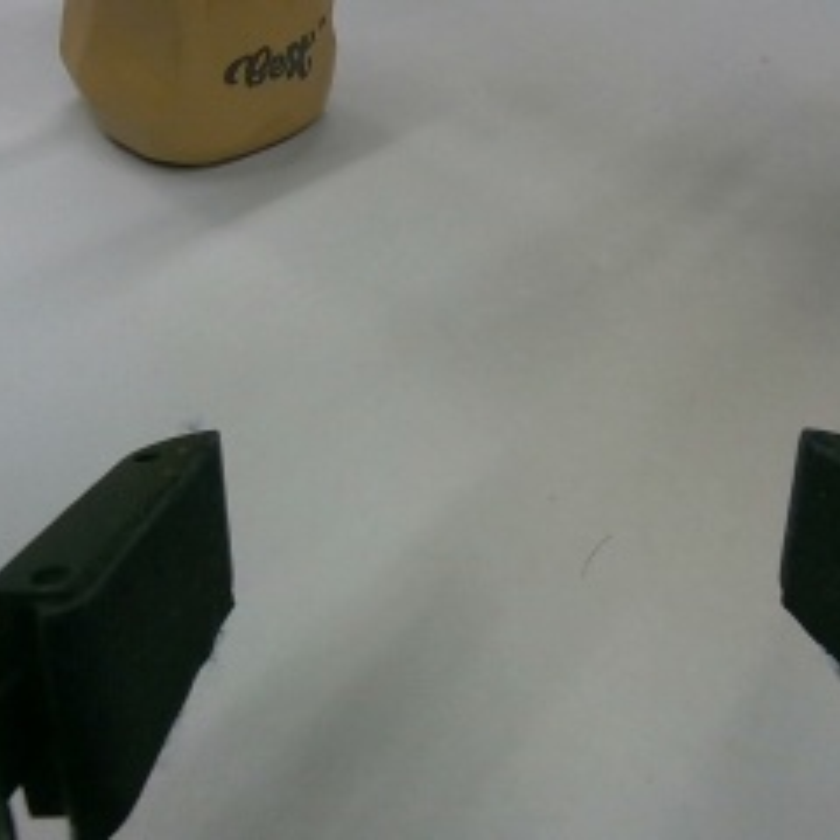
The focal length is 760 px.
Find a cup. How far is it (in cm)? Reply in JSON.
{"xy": [194, 82], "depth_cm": 21.5}
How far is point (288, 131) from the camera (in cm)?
25.3
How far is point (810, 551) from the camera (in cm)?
9.4
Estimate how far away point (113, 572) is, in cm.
6.7
